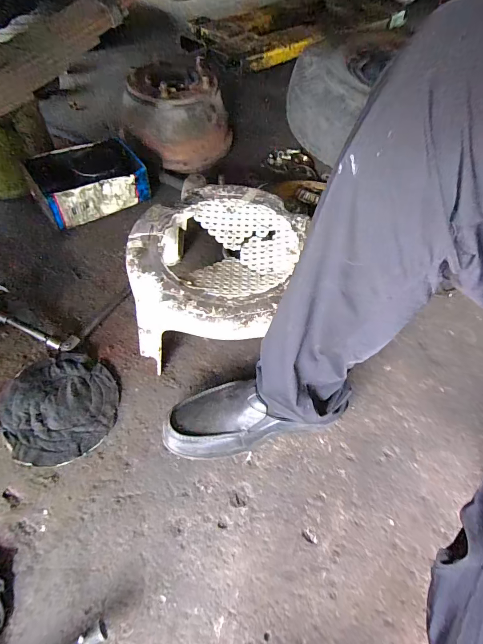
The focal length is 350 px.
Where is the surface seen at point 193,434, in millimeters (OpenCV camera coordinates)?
(-73, 168, 528)

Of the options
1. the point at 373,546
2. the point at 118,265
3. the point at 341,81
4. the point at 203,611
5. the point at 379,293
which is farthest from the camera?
the point at 341,81

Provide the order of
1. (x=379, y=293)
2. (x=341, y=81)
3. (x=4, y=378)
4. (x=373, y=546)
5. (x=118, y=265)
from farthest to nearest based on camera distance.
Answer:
(x=341, y=81) → (x=118, y=265) → (x=4, y=378) → (x=373, y=546) → (x=379, y=293)

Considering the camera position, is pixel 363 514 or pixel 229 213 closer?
pixel 363 514

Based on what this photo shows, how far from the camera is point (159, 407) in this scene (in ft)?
2.015

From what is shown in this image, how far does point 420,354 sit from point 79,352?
667mm

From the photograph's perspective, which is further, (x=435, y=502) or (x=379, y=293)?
(x=435, y=502)

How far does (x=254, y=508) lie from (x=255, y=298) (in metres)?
0.315

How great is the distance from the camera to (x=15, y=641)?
1.408 ft

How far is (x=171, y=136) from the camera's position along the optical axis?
0.957 m

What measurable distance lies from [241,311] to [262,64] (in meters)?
1.392

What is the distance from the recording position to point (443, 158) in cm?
21.6

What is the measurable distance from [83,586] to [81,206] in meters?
0.728

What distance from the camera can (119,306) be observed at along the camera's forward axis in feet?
2.387

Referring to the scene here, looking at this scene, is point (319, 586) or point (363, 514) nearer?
point (319, 586)

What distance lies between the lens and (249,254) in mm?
597

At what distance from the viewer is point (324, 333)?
37.9 cm

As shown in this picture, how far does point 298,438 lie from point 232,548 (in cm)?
19.2

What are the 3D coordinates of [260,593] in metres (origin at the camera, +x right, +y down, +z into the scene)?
(0.025, 0.361, 0.472)

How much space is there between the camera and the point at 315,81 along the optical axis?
1001 mm

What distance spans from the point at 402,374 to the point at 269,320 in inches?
13.83

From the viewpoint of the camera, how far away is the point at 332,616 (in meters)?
0.464

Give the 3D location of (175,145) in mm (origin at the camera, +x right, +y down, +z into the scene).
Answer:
(-186, -494, 964)
